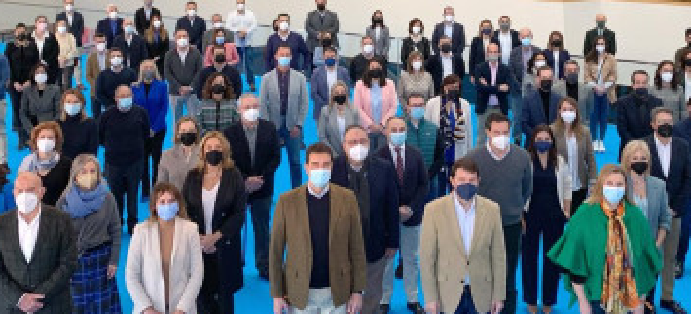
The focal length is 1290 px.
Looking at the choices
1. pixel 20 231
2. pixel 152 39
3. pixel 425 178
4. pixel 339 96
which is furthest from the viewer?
pixel 152 39

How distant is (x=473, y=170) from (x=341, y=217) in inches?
36.1

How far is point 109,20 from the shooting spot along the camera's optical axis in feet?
68.6

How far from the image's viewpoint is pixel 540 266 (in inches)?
478

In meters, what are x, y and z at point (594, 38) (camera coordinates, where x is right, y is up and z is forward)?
(3.74, 1.78, 19.28)

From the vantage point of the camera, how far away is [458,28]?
2063 cm

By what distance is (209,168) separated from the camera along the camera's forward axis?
9.48 metres

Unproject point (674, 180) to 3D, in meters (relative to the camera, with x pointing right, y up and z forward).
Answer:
(2.79, -0.20, 10.89)

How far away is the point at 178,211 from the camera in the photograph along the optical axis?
8.28m

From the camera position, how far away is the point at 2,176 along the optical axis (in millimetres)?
9096

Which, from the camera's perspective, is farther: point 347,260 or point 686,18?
point 686,18

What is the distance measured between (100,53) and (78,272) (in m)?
9.54

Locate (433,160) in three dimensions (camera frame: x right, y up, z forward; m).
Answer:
(0.82, -0.04, 12.03)

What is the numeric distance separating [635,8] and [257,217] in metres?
14.7

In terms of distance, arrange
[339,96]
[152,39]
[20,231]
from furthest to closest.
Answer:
[152,39]
[339,96]
[20,231]

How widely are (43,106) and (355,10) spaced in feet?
50.0

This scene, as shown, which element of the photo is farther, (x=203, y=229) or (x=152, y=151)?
(x=152, y=151)

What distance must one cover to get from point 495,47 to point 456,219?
28.1 feet

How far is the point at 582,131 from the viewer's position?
11.2 meters

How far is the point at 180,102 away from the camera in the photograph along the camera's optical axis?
17.7 m

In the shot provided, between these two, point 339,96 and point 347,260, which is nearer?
point 347,260

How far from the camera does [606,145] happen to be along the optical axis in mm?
19088

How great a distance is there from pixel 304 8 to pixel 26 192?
73.3ft
